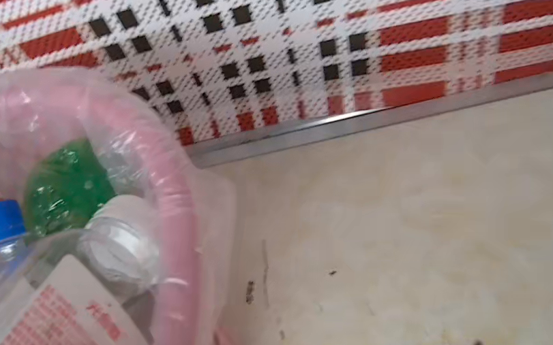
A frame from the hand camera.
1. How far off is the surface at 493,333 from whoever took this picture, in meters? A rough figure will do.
Looks like 0.40 m.
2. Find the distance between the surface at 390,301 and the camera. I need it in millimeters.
Estimated at 423 mm.
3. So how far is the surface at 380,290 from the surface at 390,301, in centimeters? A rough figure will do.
My estimate is 1 cm.
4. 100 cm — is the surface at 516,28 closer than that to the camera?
Yep.
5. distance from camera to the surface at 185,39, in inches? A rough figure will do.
Maybe 18 in.
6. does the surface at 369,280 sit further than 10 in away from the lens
Yep.
